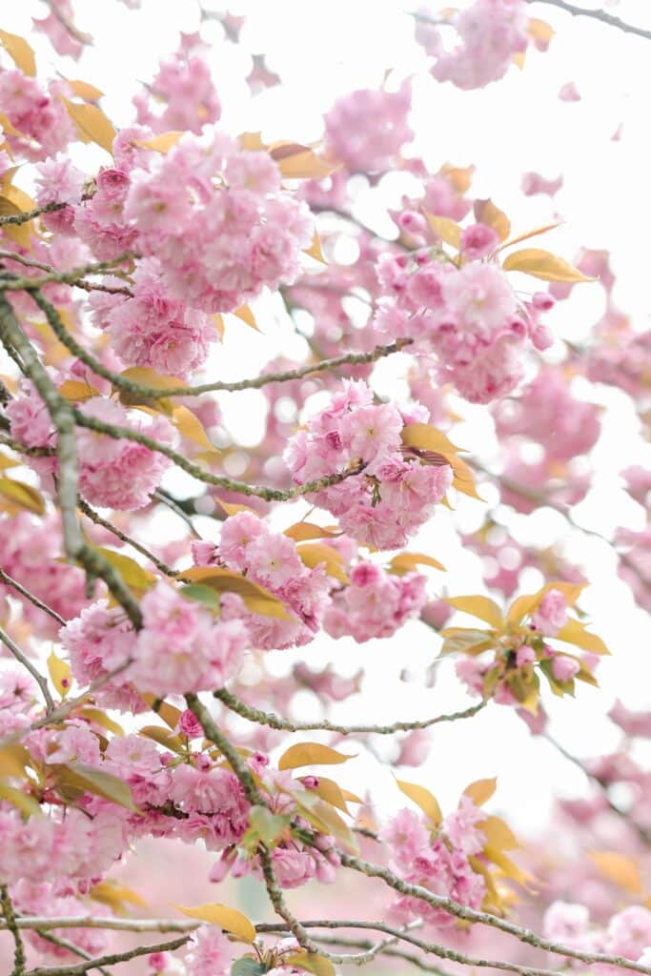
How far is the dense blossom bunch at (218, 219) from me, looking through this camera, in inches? Approximately 38.5 inches.
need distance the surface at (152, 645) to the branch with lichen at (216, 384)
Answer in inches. Approximately 8.4 inches.
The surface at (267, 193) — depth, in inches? Approximately 39.1 inches.
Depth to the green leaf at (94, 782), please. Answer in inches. Approximately 36.7 inches.
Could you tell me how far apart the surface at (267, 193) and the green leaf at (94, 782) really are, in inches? Approximately 16.9 inches.
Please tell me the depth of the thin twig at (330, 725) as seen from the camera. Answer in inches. Approximately 43.4 inches.
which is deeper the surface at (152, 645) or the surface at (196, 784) The surface at (196, 784).
